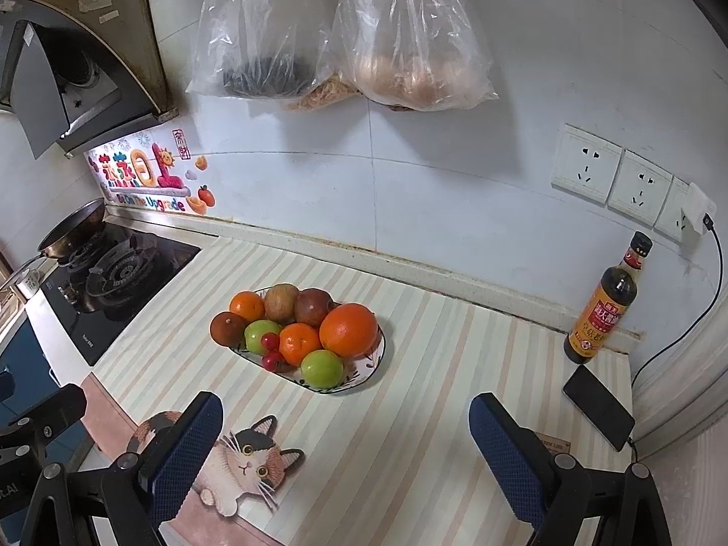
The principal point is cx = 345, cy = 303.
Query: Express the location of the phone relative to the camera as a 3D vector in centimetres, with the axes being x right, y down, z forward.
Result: (38.9, 13.5, 37.6)
